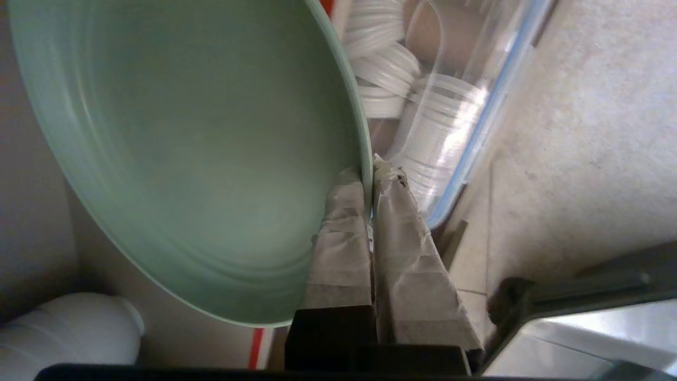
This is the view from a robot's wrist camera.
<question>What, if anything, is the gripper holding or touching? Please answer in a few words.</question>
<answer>The rim of a green dish</answer>
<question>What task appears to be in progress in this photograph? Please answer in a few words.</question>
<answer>Picking up or placing a dish</answer>
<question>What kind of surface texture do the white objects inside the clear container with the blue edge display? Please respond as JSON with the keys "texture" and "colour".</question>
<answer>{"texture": "ridged", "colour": "white"}</answer>
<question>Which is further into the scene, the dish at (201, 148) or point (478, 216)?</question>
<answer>point (478, 216)</answer>
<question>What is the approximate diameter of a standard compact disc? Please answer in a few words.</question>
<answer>About 12 centimetres</answer>
